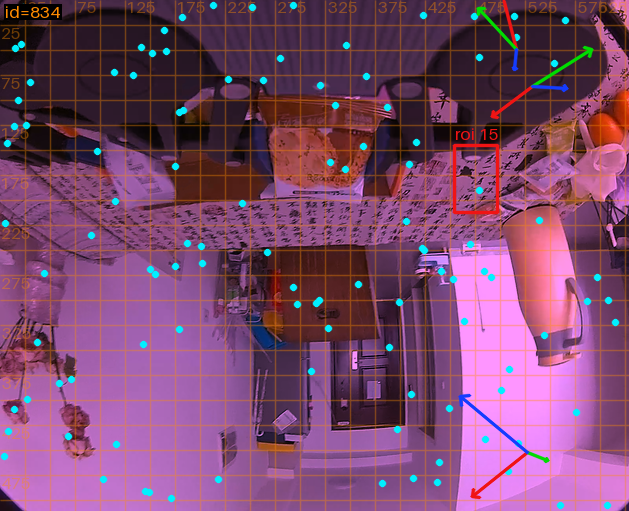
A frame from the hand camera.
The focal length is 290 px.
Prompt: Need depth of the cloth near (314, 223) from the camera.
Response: About 0.55 m.

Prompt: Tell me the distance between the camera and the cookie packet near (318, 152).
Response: About 0.12 m.

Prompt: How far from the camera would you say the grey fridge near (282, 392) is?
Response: About 2.71 m.

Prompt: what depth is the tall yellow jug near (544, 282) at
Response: About 0.43 m.

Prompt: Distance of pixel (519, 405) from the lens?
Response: About 2.01 m.

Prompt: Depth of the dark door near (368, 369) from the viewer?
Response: About 4.33 m.

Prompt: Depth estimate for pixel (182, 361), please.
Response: About 1.44 m.

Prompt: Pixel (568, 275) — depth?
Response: About 0.40 m.

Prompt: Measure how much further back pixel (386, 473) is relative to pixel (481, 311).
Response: About 0.72 m.

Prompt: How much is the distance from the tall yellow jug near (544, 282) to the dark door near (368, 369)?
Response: About 4.34 m.

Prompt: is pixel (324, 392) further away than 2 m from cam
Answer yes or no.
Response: Yes.

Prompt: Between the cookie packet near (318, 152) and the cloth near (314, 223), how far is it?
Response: About 0.42 m.

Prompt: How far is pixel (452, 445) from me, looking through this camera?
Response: About 2.18 m.

